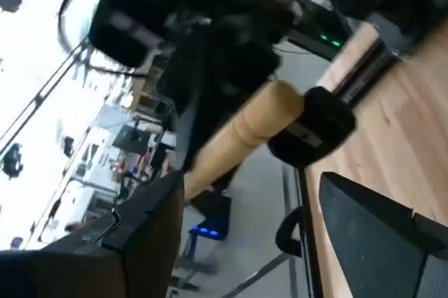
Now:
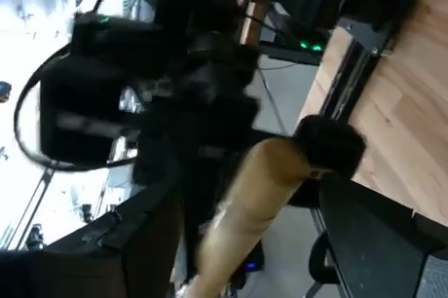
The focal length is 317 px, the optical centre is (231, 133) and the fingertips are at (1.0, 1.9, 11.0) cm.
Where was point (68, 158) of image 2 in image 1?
[111, 51]
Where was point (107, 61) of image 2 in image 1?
out of view
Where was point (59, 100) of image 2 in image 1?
out of view
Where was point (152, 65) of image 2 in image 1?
out of view
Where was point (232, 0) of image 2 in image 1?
out of view
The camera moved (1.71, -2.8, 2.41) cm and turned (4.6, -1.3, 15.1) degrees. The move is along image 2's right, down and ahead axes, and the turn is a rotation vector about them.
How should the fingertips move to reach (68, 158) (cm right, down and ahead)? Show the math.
Same point in image 1: (111, 51)
Lens distortion: small
With the camera's turn undone = (111, 51) rotated by (-4.6, 1.3, -15.1) degrees = (107, 110)
Shift in y = 110 - 158 = -48 px
Pixels from centre = 110 - 133 = -23 px
Depth = (focal length * move down - pixels from centre * move ahead) / shift = (317 * (-2.8) - (-23) * 2.41) / (-48) = (-887.6 - (-55.43)) / (-48) = -832.17 / (-48) = 17.3 cm
Right of the camera = (x - centre x) * depth / focal length = (68 - 231) * 17.3 / 317 = -8.9 cm
Down from the camera = (y - centre y) * depth / focal length = (158 - 133) * 17.3 / 317 = 1.4 cm
From the fingertips = (right, down, depth) - fingertips = (-8.9, 1.4, 17.3) - (1.0, 1.9, 11.0) = (-9.9, -0.5, 6.3) cm
Would closing now pinch that exact spot? no
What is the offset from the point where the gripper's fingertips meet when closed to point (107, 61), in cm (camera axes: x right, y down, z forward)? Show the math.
Same point in image 1: out of view, so can't triangulate
Depth: about 22.8 cm
Right of the camera = (x - centre x) * depth / focal length = (107 - 231) * 22.8 / 317 = -8.9 cm
Down from the camera = (y - centre y) * depth / focal length = (61 - 133) * 22.8 / 317 = -5.2 cm
From the fingertips = (right, down, depth) - fingertips = (-8.9, -5.2, 22.8) - (1.0, 1.9, 11.0) = (-9.9, -7.1, 11.8) cm
Would closing now pinch that exact spot? no
